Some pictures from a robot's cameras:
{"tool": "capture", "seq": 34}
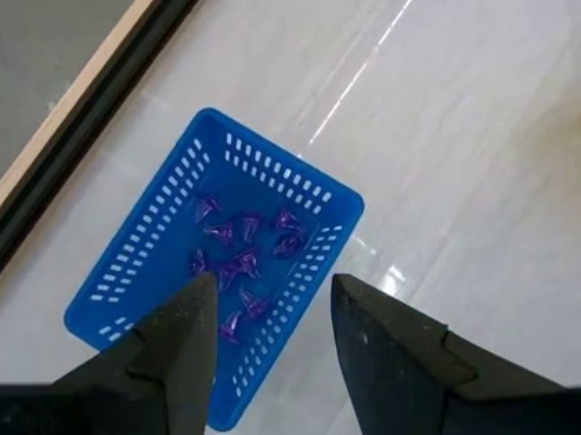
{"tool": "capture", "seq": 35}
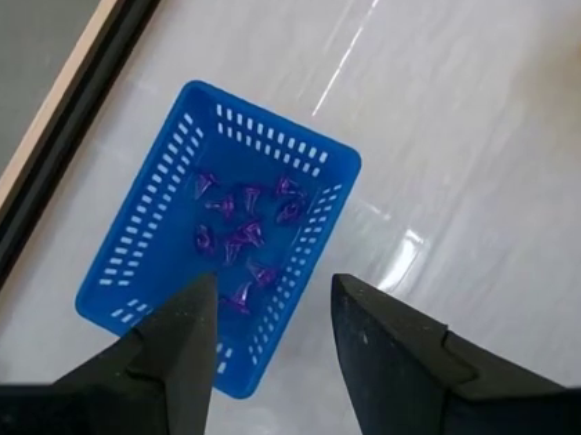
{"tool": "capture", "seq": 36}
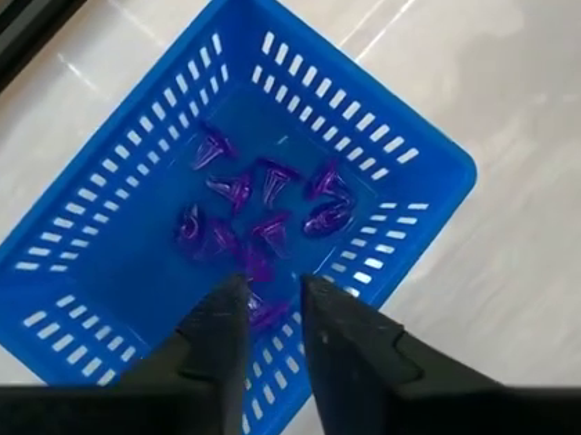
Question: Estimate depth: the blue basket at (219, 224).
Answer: Roughly 20.4 cm from the viewpoint.

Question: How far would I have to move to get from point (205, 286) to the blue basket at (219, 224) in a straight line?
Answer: Just about 2.9 cm.

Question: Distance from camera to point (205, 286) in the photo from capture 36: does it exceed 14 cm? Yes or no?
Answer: yes

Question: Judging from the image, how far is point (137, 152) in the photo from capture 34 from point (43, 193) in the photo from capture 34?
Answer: Roughly 7.1 cm in a straight line.

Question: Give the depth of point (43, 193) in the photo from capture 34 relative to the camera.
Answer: Looks like 29.1 cm.

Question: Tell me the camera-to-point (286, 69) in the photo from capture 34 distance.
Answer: I'd say 33.2 cm.

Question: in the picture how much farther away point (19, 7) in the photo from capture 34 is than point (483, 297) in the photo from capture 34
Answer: Something like 86.3 cm.

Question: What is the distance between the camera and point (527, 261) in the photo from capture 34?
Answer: Depth: 32.5 cm.

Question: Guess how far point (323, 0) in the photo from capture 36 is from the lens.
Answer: It's 22.2 cm away.

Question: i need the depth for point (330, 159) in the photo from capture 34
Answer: I'd estimate 32.5 cm.

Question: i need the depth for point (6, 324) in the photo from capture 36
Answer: 14.1 cm, roughly.

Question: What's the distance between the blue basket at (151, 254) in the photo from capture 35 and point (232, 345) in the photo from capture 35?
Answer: They're about 8.1 cm apart.

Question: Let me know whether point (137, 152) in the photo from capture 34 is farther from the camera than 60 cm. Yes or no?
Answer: no

